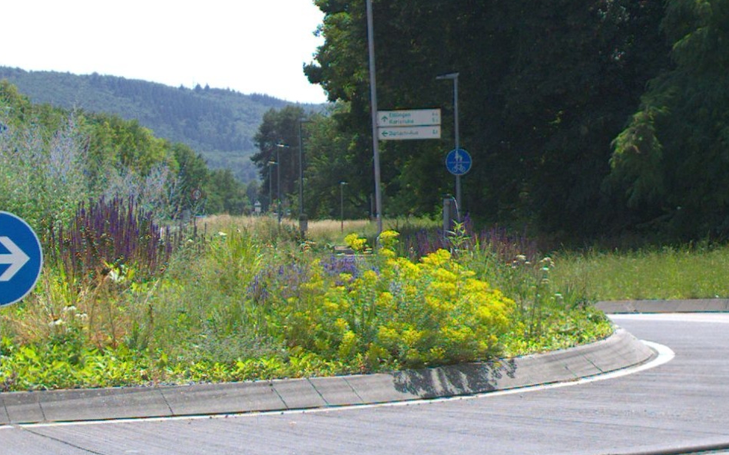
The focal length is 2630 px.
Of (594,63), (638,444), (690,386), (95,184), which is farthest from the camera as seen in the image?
(594,63)

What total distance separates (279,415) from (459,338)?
68.1 inches

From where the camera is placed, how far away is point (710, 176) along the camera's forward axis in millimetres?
55277

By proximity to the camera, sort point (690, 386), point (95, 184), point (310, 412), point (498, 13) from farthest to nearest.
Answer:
point (498, 13), point (95, 184), point (690, 386), point (310, 412)

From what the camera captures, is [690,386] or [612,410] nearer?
[612,410]

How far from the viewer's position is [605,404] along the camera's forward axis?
53.4 ft

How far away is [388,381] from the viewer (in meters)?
16.3

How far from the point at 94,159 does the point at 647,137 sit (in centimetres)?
3467

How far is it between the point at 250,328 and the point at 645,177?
46.6m

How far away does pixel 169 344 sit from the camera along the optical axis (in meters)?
17.2

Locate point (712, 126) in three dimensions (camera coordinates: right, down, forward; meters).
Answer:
(7.20, -2.08, 54.59)

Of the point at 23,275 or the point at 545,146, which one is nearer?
the point at 23,275

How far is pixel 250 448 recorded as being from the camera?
13796mm

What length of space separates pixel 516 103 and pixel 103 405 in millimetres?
50801

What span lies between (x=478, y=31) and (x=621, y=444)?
184 feet

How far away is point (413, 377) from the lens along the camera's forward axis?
16.5 metres

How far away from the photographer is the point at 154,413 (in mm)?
15173

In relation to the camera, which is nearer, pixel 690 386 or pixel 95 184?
pixel 690 386

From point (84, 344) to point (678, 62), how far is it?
47445 millimetres

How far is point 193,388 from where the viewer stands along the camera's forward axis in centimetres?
1554

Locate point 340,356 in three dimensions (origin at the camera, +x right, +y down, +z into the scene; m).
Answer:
(-0.16, 0.83, 17.04)

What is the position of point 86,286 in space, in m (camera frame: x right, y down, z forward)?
(-1.89, 0.40, 17.84)

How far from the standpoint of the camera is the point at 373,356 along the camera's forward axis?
16.7 m
